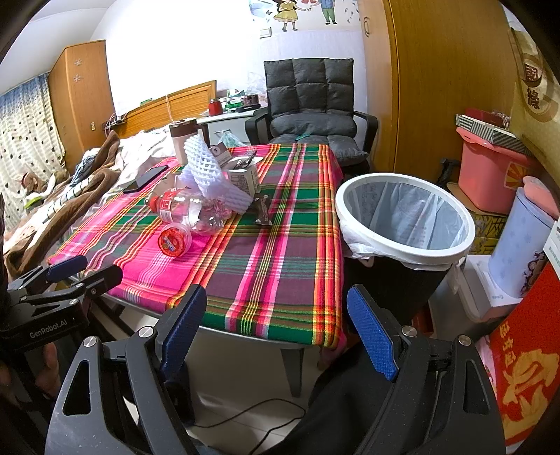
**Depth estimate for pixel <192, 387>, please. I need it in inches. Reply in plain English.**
About 20.0 inches.

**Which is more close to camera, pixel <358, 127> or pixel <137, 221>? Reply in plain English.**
Closer: pixel <137, 221>

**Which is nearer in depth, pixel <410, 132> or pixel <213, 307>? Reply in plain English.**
That would be pixel <213, 307>.

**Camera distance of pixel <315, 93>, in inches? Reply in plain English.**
It's about 32.8 inches away.

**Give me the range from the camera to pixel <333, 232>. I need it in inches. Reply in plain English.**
About 10.5 inches.

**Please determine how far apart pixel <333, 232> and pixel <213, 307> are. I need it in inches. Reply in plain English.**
Roughly 6.7 inches.

